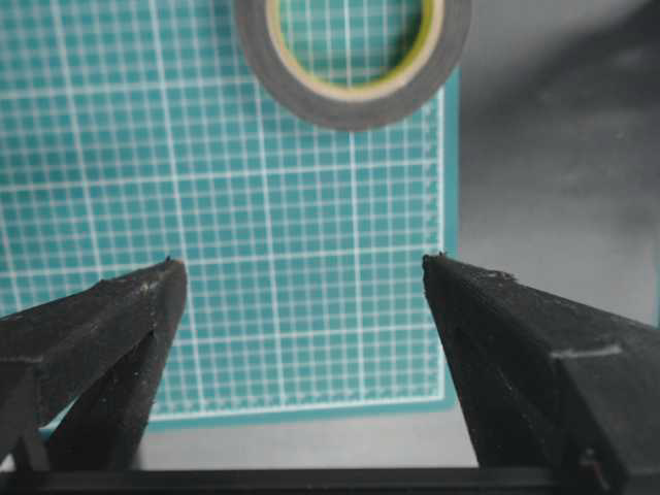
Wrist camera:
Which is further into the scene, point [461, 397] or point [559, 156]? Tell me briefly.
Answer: Given point [461, 397] and point [559, 156], the farther one from the lens is point [559, 156].
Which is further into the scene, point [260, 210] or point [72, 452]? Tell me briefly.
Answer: Given point [260, 210] and point [72, 452], the farther one from the lens is point [260, 210].
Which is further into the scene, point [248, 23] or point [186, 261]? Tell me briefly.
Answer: Given point [248, 23] and point [186, 261], the farther one from the lens is point [186, 261].
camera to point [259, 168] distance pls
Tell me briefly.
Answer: Point [259, 168] appears at a camera distance of 14.4 in.
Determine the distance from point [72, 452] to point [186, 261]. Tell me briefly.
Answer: Point [72, 452] and point [186, 261] are 10.3 in apart.
